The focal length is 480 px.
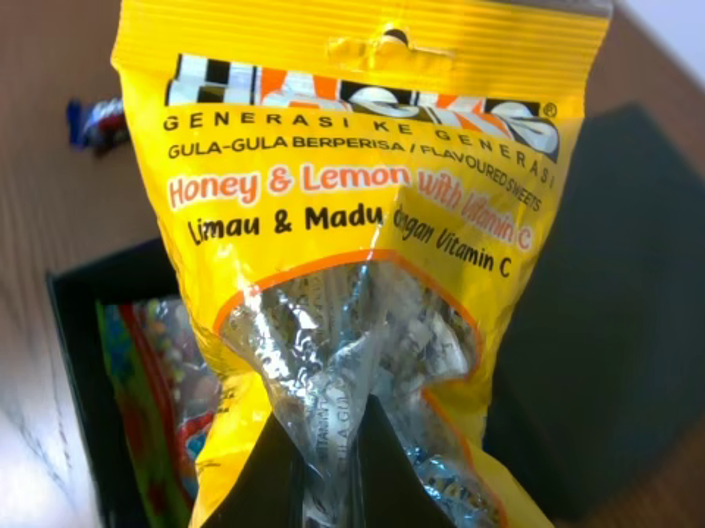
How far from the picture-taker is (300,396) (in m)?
0.077

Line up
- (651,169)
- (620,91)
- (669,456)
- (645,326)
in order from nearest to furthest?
(669,456), (645,326), (651,169), (620,91)

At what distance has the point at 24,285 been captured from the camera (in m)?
0.307

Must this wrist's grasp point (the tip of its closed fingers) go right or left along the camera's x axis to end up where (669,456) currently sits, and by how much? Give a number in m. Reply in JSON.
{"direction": "right", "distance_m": 0.193}

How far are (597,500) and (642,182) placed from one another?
220mm

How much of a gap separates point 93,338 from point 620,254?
0.338 m

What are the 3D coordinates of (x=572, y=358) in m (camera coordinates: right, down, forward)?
(0.138, 0.060, 0.309)

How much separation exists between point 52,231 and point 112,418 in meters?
0.160

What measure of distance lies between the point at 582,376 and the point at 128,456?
10.60 inches

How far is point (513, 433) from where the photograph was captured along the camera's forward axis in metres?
0.292

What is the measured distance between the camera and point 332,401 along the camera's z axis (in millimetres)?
76

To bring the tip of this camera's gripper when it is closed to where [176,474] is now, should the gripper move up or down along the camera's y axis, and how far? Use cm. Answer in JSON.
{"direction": "down", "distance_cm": 7.9}

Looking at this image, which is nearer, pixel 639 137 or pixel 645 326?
pixel 645 326

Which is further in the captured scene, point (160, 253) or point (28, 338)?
point (28, 338)

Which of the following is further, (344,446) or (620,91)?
(620,91)

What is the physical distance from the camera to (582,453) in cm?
29.0

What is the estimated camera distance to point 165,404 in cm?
26.4

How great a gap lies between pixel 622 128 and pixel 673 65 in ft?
0.272

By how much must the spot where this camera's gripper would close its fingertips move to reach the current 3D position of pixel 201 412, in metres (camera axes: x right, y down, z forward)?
(-0.078, 0.050, 0.168)

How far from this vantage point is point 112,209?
0.329 m

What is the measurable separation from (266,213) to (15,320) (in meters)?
0.298

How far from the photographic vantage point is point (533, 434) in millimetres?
292

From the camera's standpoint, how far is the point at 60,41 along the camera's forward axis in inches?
14.96

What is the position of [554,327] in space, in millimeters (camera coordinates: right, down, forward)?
(129, 41, 316)

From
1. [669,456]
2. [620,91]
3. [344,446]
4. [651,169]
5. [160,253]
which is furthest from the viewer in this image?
[620,91]

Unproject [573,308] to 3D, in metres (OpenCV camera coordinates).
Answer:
(0.144, 0.029, 0.321)

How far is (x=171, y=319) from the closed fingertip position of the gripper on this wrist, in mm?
210
